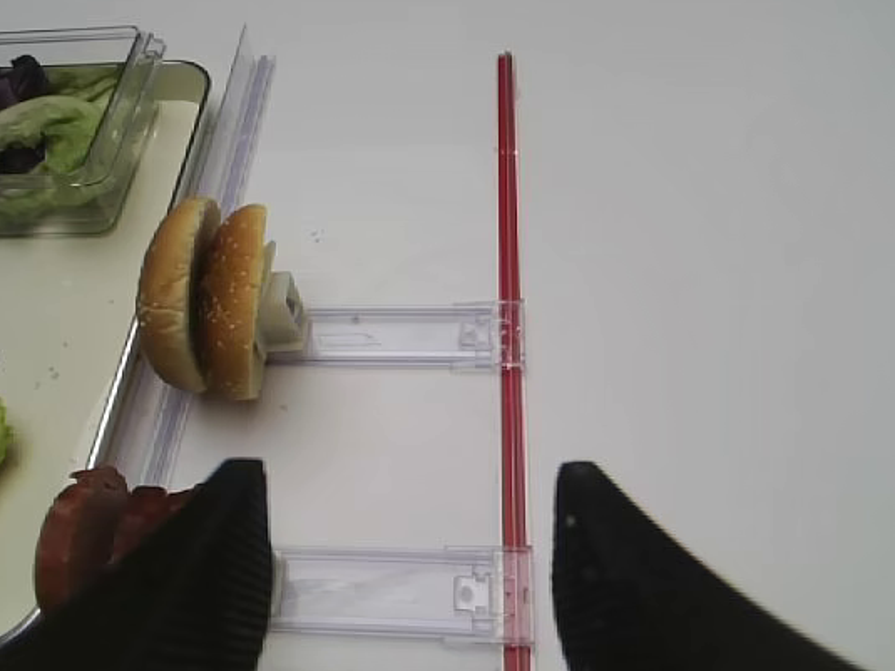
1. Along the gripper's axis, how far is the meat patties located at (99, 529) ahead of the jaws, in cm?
Around 15.2cm forward.
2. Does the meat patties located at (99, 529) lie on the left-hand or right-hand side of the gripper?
My answer: left.
